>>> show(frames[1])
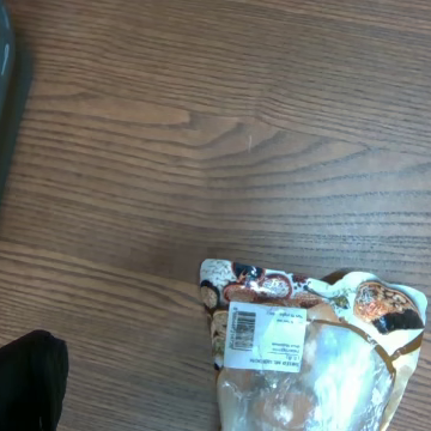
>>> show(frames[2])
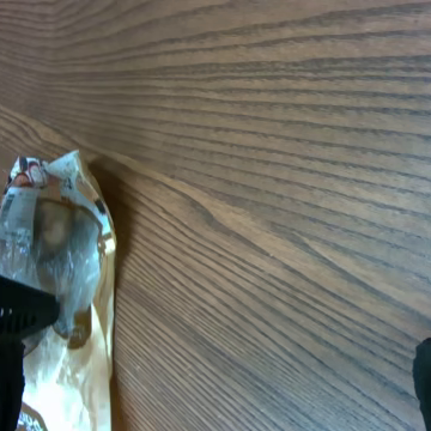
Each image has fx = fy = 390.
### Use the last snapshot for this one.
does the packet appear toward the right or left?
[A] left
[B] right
[A] left

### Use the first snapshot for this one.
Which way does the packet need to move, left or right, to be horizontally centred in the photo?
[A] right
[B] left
[B] left

